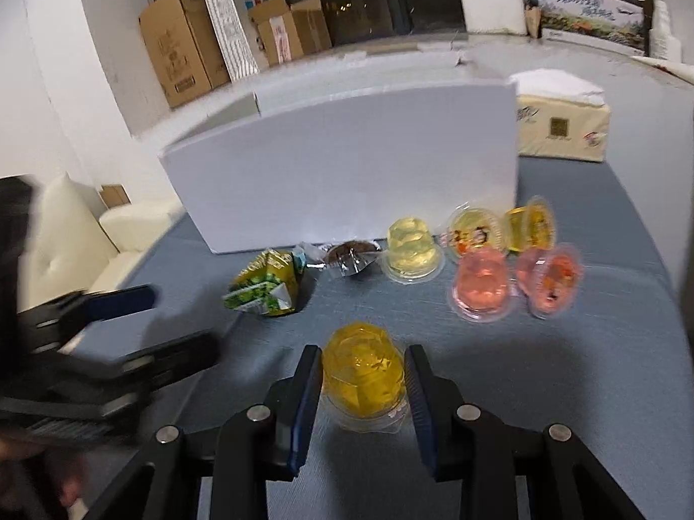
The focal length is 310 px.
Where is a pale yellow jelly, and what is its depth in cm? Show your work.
Pixel: (412, 252)
Endpoints: (392, 224), (424, 280)
Span in pixels = sqrt((424 - 392)**2 + (280 - 224)**2) = 64 px
True span ~ 4.5 cm
Depth = focal length * true span / span in pixels = 310 * 4.5 / 64 = 21.8 cm
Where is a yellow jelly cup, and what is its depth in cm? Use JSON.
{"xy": [364, 380], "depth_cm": 10.8}
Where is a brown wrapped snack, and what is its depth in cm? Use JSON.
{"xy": [349, 255], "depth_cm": 19.2}
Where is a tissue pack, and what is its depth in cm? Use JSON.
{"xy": [562, 129], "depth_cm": 26.3}
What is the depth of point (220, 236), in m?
0.27
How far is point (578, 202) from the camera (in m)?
0.23
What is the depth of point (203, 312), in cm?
23.5
